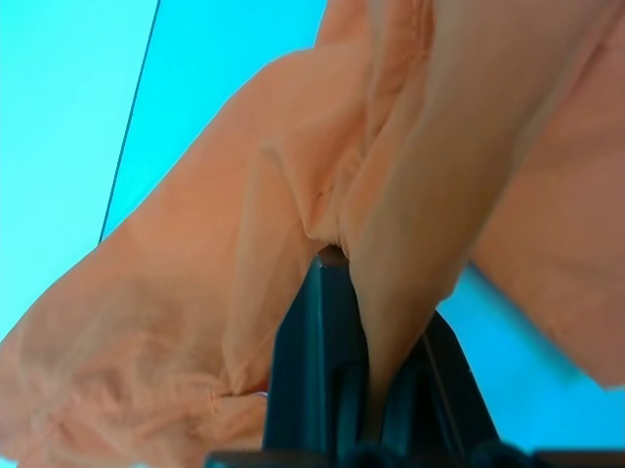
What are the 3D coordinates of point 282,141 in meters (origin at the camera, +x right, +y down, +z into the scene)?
(-0.008, -0.025, 0.104)

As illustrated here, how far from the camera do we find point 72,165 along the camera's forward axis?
238mm

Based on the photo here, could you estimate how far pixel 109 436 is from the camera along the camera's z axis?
125mm

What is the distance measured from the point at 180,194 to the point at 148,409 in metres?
0.075

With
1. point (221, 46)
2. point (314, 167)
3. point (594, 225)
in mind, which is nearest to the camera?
point (314, 167)

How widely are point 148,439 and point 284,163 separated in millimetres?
92

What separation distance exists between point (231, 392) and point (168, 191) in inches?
3.21

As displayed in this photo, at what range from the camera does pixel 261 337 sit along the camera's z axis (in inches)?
4.10

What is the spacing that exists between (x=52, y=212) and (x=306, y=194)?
205mm

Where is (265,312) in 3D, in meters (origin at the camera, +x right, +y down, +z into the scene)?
(-0.012, 0.021, 0.105)

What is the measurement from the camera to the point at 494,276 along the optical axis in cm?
14.1

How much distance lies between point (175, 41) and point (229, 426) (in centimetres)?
21.8

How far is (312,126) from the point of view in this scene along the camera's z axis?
10.1 centimetres

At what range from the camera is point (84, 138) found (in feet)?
0.790

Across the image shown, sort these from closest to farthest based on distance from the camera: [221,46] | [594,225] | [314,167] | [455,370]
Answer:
1. [455,370]
2. [314,167]
3. [594,225]
4. [221,46]

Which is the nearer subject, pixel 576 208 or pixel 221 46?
pixel 576 208

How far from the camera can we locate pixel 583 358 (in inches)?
4.97

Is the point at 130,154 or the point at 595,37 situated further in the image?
the point at 130,154

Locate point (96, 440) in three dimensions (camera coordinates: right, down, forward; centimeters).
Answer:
(-7.3, 7.0, 12.9)

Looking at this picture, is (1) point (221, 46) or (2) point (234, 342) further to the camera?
(1) point (221, 46)

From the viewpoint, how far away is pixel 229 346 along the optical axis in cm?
11.2

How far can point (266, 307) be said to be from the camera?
105mm
